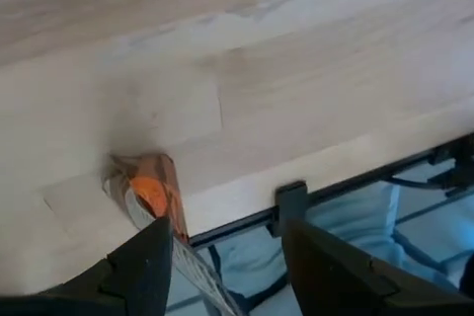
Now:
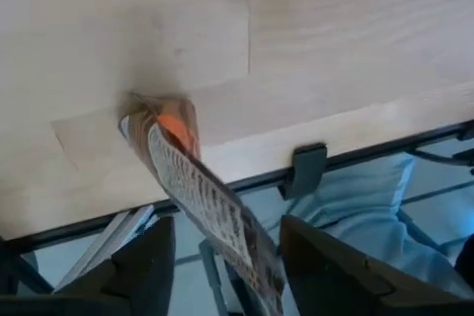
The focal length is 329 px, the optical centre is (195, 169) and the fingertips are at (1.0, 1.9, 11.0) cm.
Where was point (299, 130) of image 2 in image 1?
[277, 171]
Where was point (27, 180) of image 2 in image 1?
[18, 246]
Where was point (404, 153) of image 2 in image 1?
[382, 182]
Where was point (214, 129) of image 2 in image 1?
[194, 178]
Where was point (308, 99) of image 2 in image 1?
[282, 143]
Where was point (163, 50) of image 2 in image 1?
[139, 114]
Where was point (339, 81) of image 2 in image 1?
[308, 124]
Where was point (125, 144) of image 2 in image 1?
[110, 203]
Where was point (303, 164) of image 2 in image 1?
[286, 202]
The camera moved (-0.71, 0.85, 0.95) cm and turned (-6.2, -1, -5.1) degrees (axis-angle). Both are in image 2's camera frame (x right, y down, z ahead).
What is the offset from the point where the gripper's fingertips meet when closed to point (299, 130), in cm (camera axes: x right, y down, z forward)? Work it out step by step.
Match in image 1: (277, 171)
Lens distortion: small
With the camera's turn undone = (277, 171) rotated by (6.2, 1, 5.1) degrees = (285, 143)
Parallax in x = 285 - 299 = -14 px
Pixels from centre = 285 - 195 = 90 px
Depth = (focal length * move right - pixels from centre * move ahead) / parallax = (329 * (-0.71) - 90 * 0.95) / (-14) = (-233.59 - 85.5) / (-14) = -319.09 / (-14) = 22.8 cm
Right of the camera = (x - centre x) * depth / focal length = (299 - 195) * 22.8 / 329 = 7.2 cm
Down from the camera = (y - centre y) * depth / focal length = (130 - 169) * 22.8 / 329 = -2.7 cm
Offset = (right, down, depth) - fingertips = (7.2, -2.7, 22.8) - (1.0, 1.9, 11.0) = (6.2, -4.6, 11.8) cm
Is that point where the fingertips would close? no
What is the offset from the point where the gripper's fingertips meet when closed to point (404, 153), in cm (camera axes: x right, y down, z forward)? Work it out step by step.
Match in image 1: (382, 182)
Lens distortion: small
With the camera's turn undone = (382, 182) rotated by (6.2, 1, 5.1) degrees = (389, 163)
Parallax in x = 389 - 404 = -15 px
Pixels from centre = 389 - 195 = 194 px
Depth = (focal length * move right - pixels from centre * move ahead) / parallax = (329 * (-0.71) - 194 * 0.95) / (-15) = (-233.59 - 184.3) / (-15) = -417.89 / (-15) = 27.9 cm
Right of the camera ~ 18.0 cm
Down from the camera ~ -1.4 cm
Offset = (right, down, depth) - fingertips = (18.0, -1.4, 27.9) - (1.0, 1.9, 11.0) = (17.0, -3.3, 16.9) cm
Is that point where the fingertips would close? no
